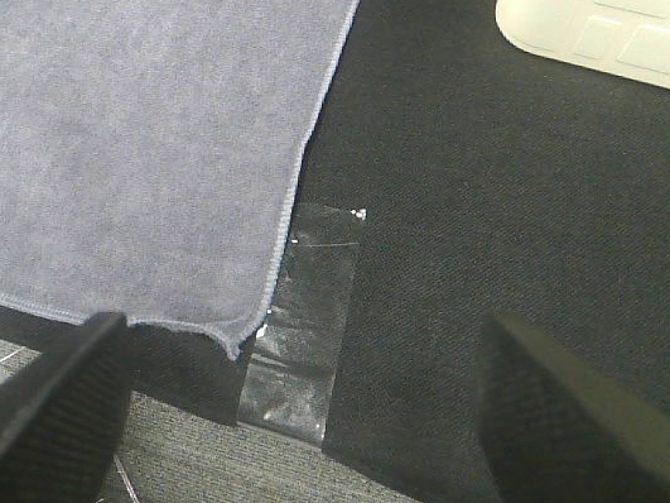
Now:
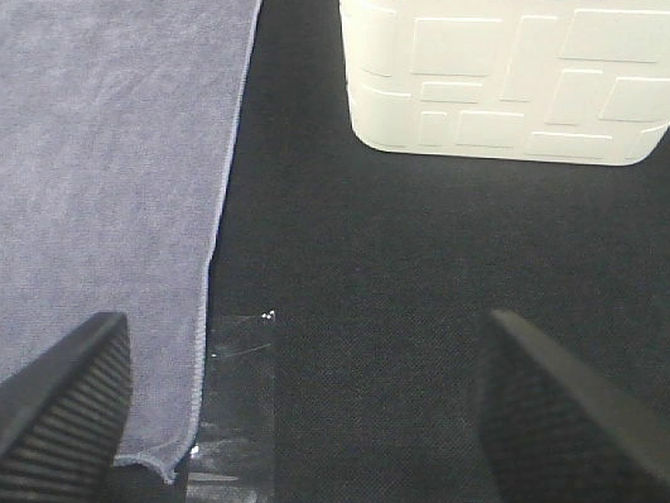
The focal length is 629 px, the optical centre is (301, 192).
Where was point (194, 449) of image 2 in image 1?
[261, 331]
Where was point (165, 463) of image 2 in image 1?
[231, 339]
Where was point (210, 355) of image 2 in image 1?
[291, 240]
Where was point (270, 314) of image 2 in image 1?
[361, 212]
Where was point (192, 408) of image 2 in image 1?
[265, 290]
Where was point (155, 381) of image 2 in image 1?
[233, 254]
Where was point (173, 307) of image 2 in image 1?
[261, 182]
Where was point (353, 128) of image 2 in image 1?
[497, 17]
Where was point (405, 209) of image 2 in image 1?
[535, 125]
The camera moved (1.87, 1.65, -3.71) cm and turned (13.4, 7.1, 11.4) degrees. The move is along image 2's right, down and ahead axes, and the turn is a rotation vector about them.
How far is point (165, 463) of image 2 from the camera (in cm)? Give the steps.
Match in image 1: (231, 339)
Lens distortion: small
Corrected for the turn = (231, 339) rotated by (-13.4, -7.1, -11.4) degrees = (190, 531)
Disparity in y = 531 - 463 = 68 px
Pixels from centre = 531 - 192 = 339 px
Depth = (focal length * move down - pixels from centre * move ahead) / disparity = (629 * 1.65 - 339 * (-3.71)) / 68 = (1037.85 - (-1257.69)) / 68 = 2295.54 / 68 = 33.8 cm
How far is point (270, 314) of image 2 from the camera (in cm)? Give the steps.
Match in image 1: (361, 212)
Lens distortion: small
Corrected for the turn = (361, 212) rotated by (-13.4, -7.1, -11.4) degrees = (302, 357)
Disparity in y = 357 - 314 = 43 px
Pixels from centre = 357 - 192 = 165 px
Depth = (focal length * move down - pixels from centre * move ahead) / disparity = (629 * 1.65 - 165 * (-3.71)) / 43 = (1037.85 - (-612.15)) / 43 = 1650 / 43 = 38.4 cm
